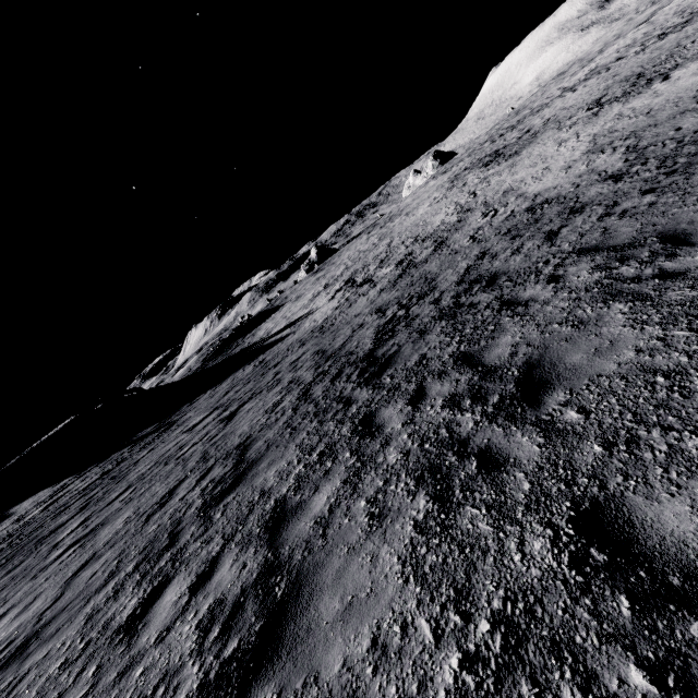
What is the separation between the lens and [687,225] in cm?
614

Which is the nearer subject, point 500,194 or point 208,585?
point 208,585

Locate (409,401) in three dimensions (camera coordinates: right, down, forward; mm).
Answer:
(1062, 928, 6125)

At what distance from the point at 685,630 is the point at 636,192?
10834 millimetres

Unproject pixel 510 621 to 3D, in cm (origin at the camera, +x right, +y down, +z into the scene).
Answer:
(112, 188, 241)

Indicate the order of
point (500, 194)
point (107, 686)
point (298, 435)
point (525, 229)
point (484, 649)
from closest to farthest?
point (484, 649) → point (107, 686) → point (298, 435) → point (525, 229) → point (500, 194)

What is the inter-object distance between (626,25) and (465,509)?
351 feet

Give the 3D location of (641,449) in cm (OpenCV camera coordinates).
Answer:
(251, 86, 299)

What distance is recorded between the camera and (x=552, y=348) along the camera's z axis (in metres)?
5.14

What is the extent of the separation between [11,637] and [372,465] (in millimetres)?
7649

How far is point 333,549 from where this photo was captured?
3959 millimetres

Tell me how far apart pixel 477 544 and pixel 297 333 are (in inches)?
890

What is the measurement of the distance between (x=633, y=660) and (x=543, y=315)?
5.24 m

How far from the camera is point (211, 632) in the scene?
12.7 feet

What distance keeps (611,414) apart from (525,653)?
7.72 feet

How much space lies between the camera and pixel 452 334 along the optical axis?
7.90m

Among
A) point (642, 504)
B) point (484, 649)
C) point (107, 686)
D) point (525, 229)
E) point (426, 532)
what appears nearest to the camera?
point (484, 649)

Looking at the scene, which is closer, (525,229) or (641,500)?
(641,500)

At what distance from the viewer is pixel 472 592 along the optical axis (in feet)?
8.90

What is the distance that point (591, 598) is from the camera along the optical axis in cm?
228

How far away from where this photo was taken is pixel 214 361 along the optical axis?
4959cm

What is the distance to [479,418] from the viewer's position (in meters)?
4.62

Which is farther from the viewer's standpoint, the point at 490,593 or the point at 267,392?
the point at 267,392
